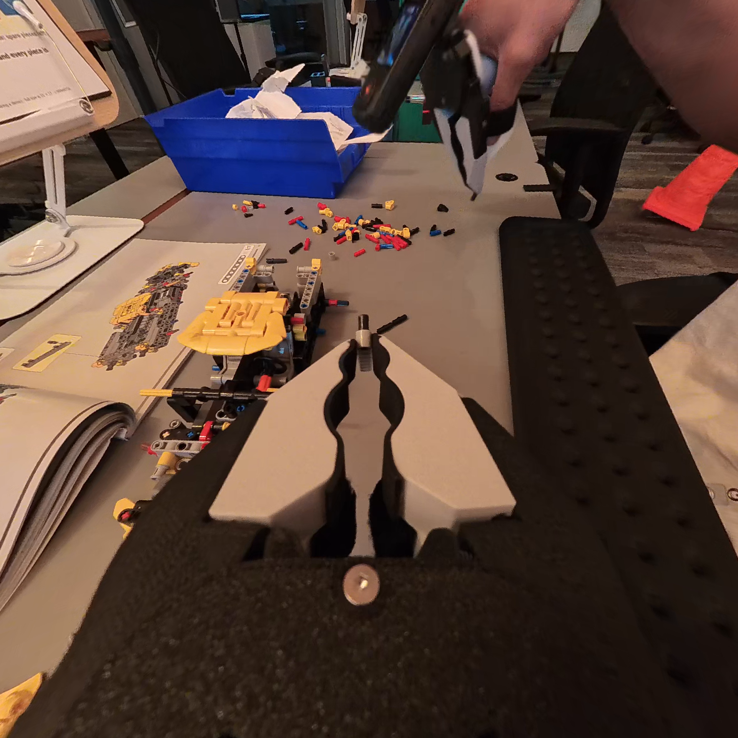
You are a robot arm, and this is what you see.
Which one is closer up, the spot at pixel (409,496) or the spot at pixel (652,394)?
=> The spot at pixel (409,496) is closer to the camera.
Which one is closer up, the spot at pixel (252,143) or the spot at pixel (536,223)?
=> The spot at pixel (536,223) is closer to the camera.
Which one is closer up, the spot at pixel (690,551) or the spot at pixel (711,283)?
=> The spot at pixel (690,551) is closer to the camera.
